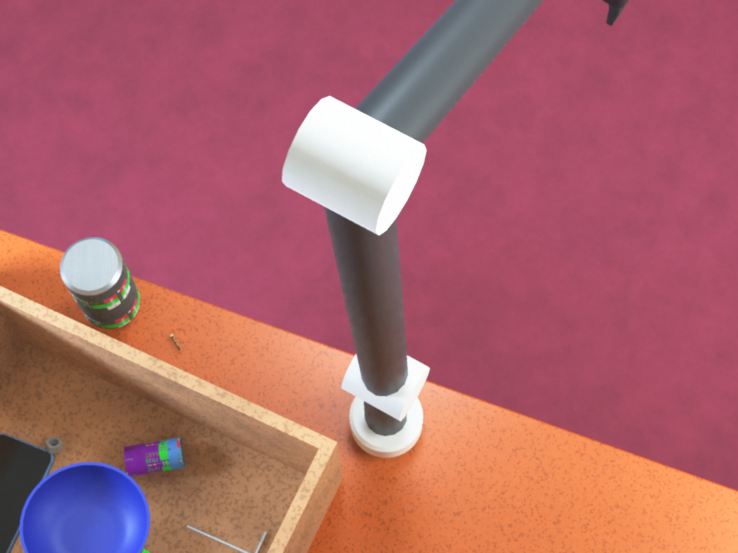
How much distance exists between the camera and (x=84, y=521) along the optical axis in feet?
4.647

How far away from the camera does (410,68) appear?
0.892m

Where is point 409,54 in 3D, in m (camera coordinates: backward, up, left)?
(-0.911, 0.142, -0.026)

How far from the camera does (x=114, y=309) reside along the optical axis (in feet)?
5.079

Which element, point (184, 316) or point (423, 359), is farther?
point (423, 359)

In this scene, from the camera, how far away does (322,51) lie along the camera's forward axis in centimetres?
252.2

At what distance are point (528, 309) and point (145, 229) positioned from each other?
2.158ft

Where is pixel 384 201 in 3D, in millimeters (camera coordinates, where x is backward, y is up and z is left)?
(-822, 43, -9)

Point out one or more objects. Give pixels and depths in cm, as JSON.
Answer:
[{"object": "nut", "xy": [54, 442], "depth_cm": 155.0}]

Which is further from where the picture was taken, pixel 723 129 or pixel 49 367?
pixel 723 129

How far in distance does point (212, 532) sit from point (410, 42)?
1243 millimetres

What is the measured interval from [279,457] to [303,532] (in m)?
0.120

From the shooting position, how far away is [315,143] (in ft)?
2.720

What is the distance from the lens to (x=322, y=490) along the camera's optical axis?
4.674ft

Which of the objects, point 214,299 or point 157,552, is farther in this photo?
point 214,299

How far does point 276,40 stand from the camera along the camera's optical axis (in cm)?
253.1

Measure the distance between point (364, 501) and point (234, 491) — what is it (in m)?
0.141

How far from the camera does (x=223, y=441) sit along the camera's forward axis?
1553mm
